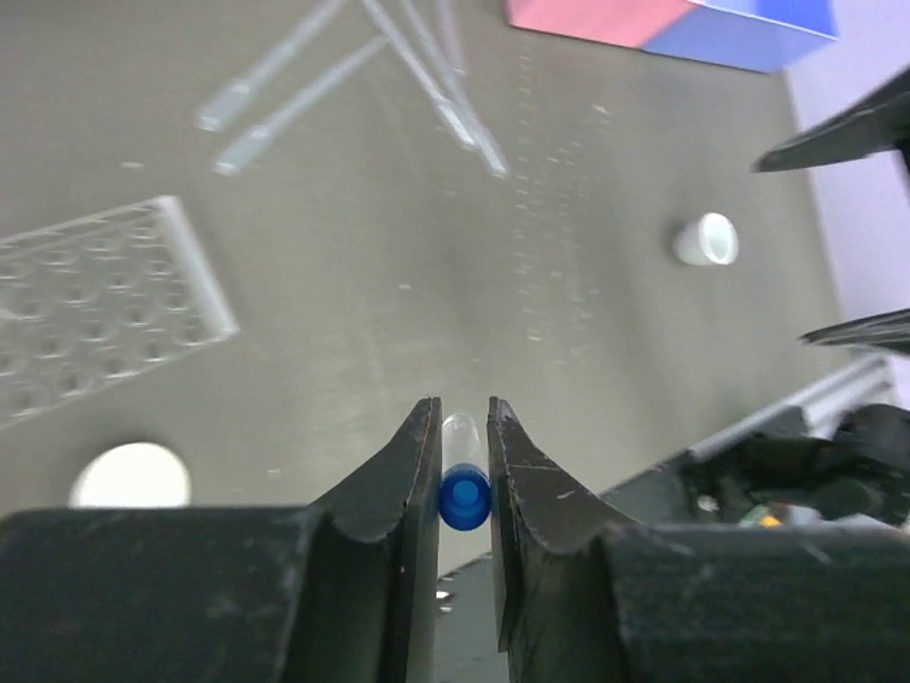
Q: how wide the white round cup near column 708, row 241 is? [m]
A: 0.055 m
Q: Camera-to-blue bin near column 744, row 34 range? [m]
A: 0.523 m
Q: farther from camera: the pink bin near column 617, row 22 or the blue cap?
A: The pink bin
